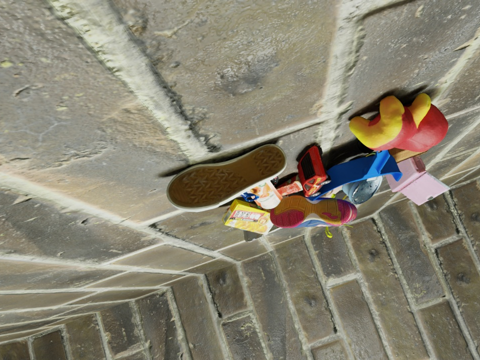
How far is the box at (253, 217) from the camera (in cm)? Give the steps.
Edges: (234, 199), (274, 230)
Real size ≈ 15.3 cm
Size in the image = sqrt((274 - 234)^2 + (230 - 199)^2) = 51 px
Focal length ≈ 460 px
Depth = focal length * real size / size in the image = 460 * 15.3 / 51 = 138.0 cm
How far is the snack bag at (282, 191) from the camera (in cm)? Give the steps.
Edges: (254, 201), (301, 183)
Real size ≈ 13.6 cm
Size in the image = sqrt((301 - 254)^2 + (201 - 183)^2) = 50 px
Depth = focal length * real size / size in the image = 460 * 13.6 / 50 = 125.1 cm
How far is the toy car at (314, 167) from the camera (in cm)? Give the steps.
Edges: (306, 150), (317, 191)
Real size ≈ 9.8 cm
Size in the image = sqrt((317 - 306)^2 + (191 - 150)^2) = 42 px
Depth = focal length * real size / size in the image = 460 * 9.8 / 42 = 107.3 cm
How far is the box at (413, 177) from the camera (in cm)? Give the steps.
Edges: (397, 163), (431, 199)
Real size ≈ 15.5 cm
Size in the image = sqrt((431 - 397)^2 + (199 - 163)^2) = 50 px
Depth = focal length * real size / size in the image = 460 * 15.5 / 50 = 142.6 cm
